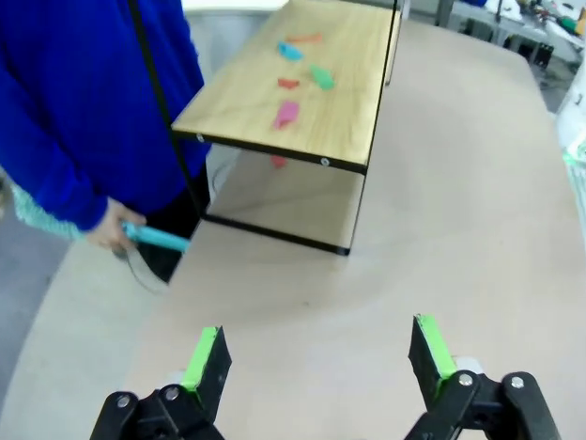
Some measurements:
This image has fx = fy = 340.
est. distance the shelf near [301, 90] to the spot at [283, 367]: 301 millimetres
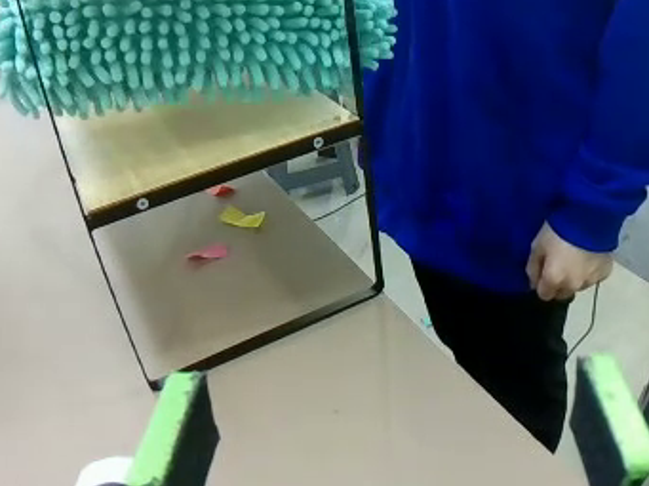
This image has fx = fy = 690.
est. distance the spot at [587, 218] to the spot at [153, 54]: 398 millimetres
